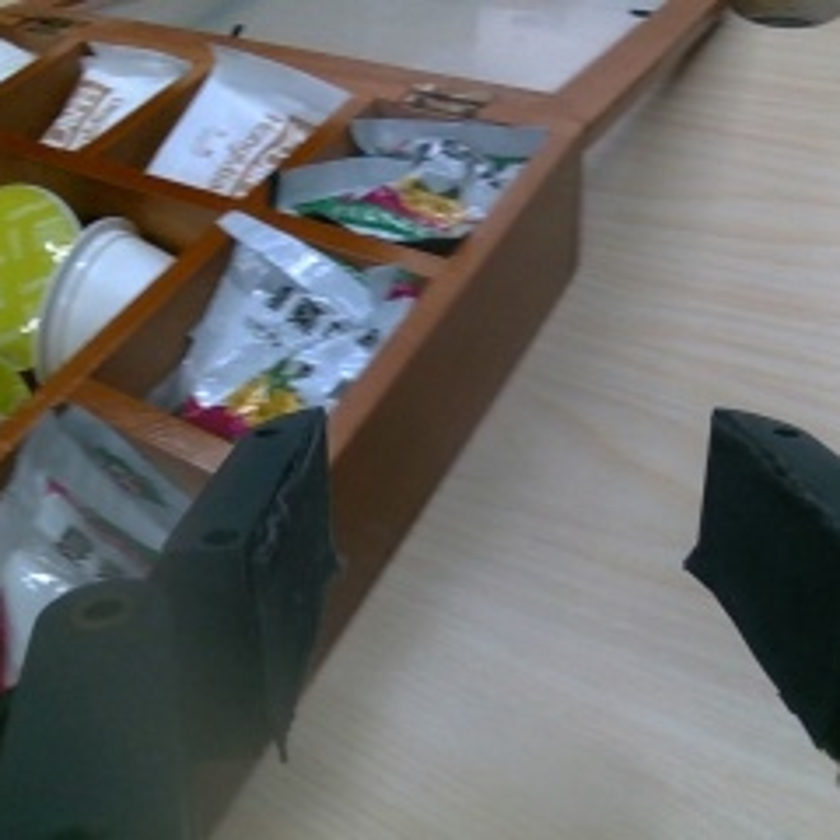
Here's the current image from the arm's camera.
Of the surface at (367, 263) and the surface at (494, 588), the surface at (494, 588) is lower.
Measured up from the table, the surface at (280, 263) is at 5.1cm.
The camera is 16.8cm above the table.
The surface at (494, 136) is 4.8cm above the table.
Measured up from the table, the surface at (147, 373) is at 4.0cm.
